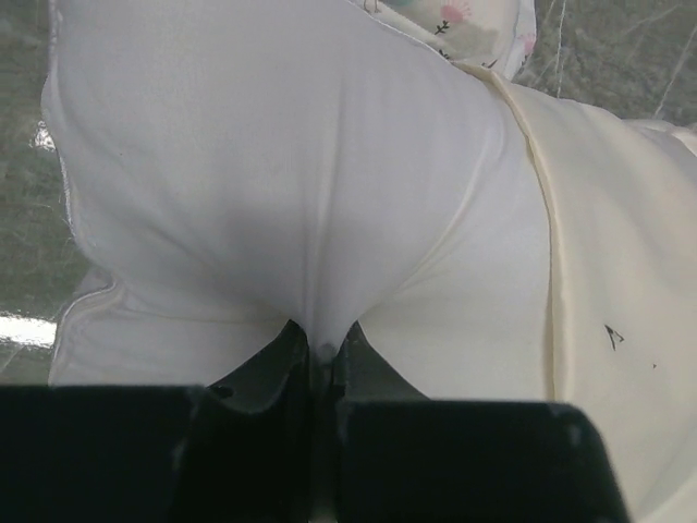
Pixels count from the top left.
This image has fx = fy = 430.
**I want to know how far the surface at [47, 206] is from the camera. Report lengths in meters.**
0.269 m

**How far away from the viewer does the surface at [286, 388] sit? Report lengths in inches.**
3.0 in

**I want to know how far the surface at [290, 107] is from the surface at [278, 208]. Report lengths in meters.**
0.039 m

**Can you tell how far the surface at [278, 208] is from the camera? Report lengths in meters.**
0.150 m

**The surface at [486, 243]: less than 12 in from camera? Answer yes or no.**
Yes

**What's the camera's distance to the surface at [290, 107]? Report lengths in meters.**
0.156 m

